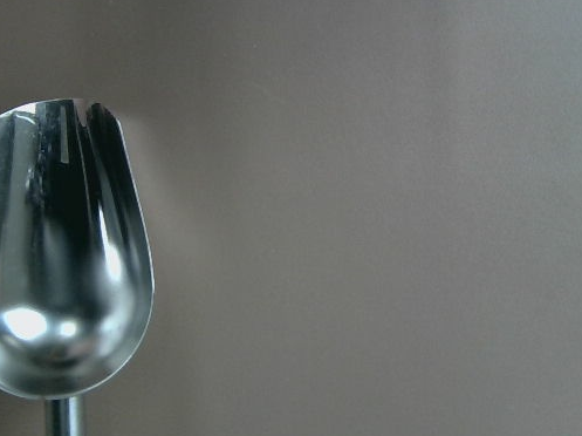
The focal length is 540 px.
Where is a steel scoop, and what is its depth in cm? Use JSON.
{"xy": [53, 294], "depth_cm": 27.1}
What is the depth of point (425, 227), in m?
0.304
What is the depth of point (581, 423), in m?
0.321
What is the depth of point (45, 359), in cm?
26.5
